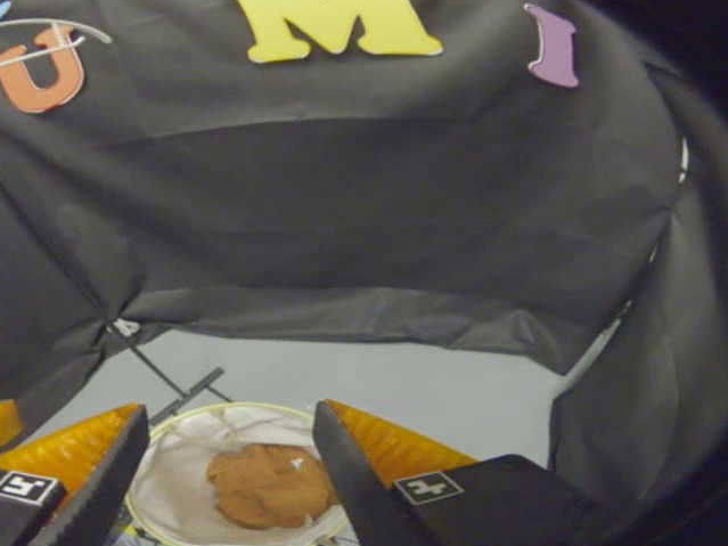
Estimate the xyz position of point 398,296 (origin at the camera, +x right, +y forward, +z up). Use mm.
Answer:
(102, 1001, -75)

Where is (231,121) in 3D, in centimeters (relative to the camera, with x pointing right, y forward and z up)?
(-24.2, 62.8, 37.4)

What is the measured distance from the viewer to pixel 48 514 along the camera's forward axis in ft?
0.106

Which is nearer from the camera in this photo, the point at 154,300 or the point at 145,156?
the point at 145,156

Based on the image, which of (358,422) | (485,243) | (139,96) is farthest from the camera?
(485,243)

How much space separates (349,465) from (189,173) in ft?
2.696

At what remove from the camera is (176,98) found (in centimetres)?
55.8

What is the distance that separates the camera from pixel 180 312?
39.96 inches

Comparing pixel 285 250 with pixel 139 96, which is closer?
pixel 139 96

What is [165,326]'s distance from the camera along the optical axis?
1.029m

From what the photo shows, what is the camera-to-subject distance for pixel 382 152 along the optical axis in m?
0.674

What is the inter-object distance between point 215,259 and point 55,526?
1.026 meters

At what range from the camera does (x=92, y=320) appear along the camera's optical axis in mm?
812

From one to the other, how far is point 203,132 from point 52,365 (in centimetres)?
107.5

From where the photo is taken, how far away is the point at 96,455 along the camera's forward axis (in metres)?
0.071

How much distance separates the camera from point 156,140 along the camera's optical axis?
642 mm

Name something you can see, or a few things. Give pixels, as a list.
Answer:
- hamper (177, 491)

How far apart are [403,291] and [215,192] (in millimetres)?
596
